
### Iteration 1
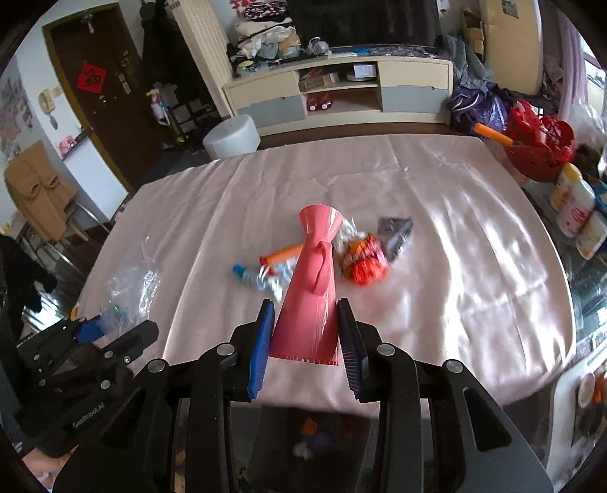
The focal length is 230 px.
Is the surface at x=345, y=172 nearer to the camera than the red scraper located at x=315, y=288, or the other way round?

The red scraper located at x=315, y=288

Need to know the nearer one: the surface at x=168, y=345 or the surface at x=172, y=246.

The surface at x=168, y=345

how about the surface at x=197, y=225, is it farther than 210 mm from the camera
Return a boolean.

True


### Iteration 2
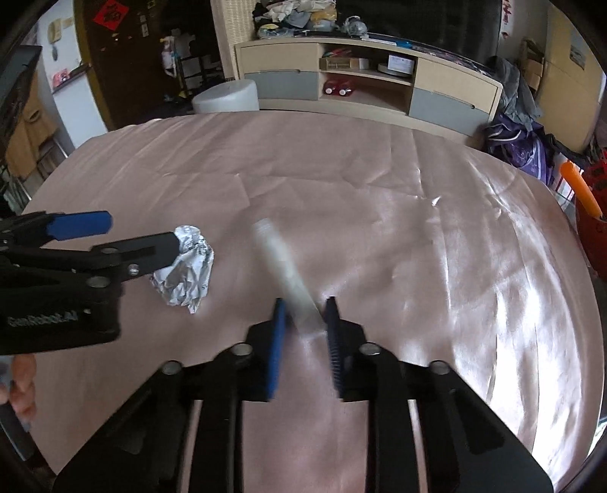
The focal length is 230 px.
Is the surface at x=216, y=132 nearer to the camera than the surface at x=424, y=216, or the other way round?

The surface at x=424, y=216

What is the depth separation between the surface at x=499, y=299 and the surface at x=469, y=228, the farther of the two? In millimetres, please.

38 mm

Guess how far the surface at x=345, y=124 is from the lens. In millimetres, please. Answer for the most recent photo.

262 mm

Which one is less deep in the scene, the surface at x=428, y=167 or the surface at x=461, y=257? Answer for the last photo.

The surface at x=461, y=257

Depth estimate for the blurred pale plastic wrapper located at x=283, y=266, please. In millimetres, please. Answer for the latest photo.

145 mm

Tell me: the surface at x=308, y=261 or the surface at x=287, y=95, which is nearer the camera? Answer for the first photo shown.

The surface at x=308, y=261

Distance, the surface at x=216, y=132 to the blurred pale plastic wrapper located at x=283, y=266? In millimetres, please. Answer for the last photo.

223 mm

